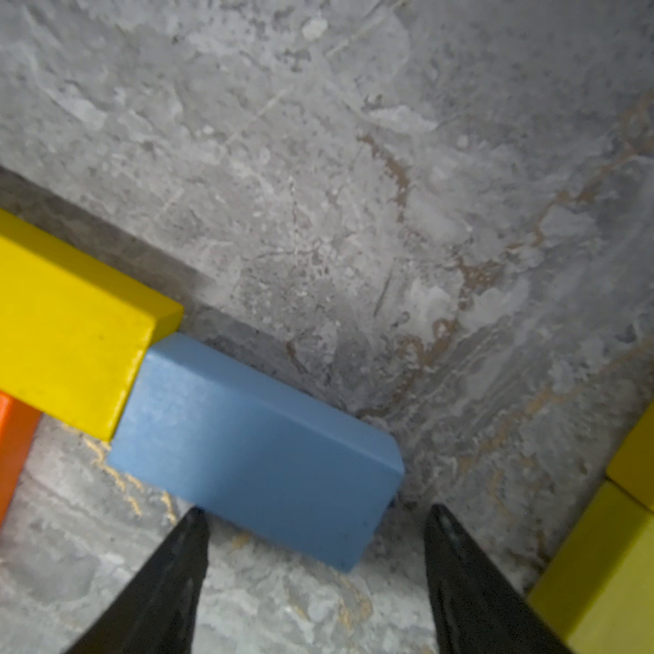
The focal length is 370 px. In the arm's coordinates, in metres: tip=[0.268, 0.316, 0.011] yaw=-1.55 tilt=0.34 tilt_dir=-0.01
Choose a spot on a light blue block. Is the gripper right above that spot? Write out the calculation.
Light blue block: at (260, 453)
Going straight down, the gripper lands at: (322, 529)
Gap right in the image: about -0.013 m
Gap up in the image: about 0.025 m
Image right, in the arm's axes = (cos(yaw), sin(yaw)) = (cos(-1.55), sin(-1.55)) = (0.021, -1.000)
Image up, in the arm's axes = (-sin(yaw), cos(yaw)) = (1.000, 0.021)
Move = gap right * image right + gap up * image up = -0.013 * (0.021, -1.000) + 0.025 * (1.000, 0.021) = (0.025, 0.014) m
Target = tip + move = (0.268, 0.316) + (0.025, 0.014) = (0.293, 0.330) m
Length of the move = sqrt(0.025^2 + 0.014^2) = 0.029 m
Lined up (within 0.02 m)? 0.029 >= 0.02, so no
